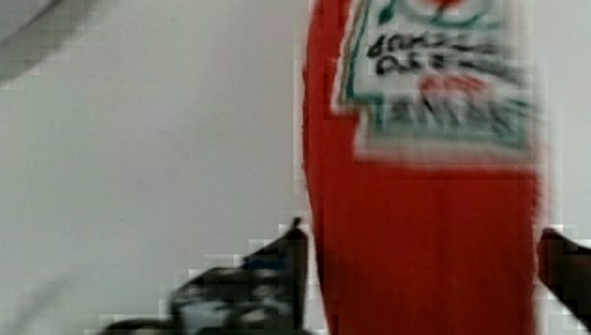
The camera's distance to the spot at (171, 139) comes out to 227 mm.
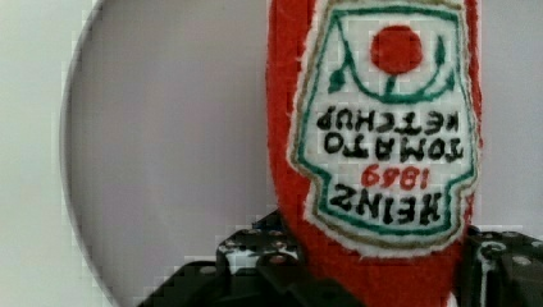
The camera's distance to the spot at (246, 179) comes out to 185 mm.
